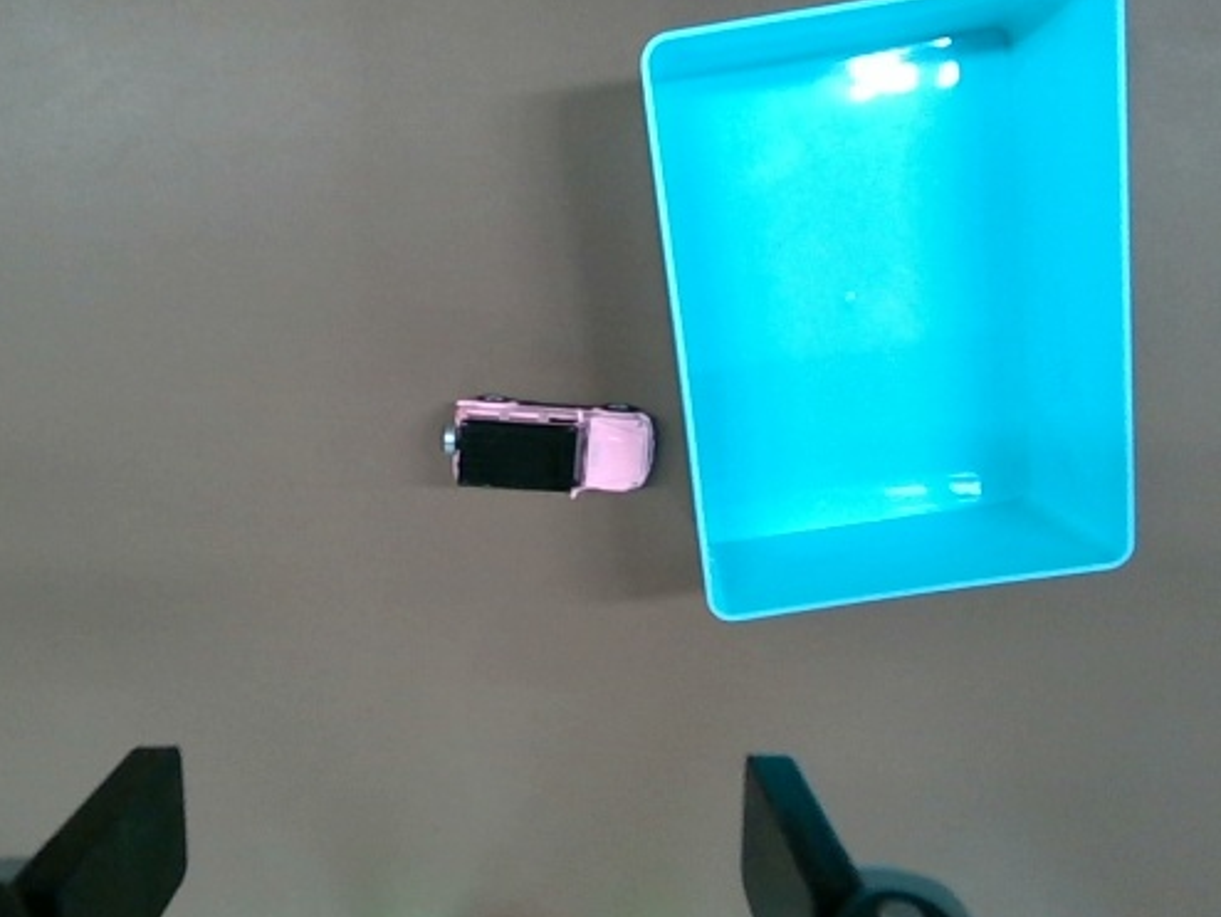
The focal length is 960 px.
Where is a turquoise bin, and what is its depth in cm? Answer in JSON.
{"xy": [893, 174], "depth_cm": 57.6}
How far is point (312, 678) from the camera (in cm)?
66.4
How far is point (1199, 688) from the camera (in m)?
0.65
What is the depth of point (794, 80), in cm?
56.8
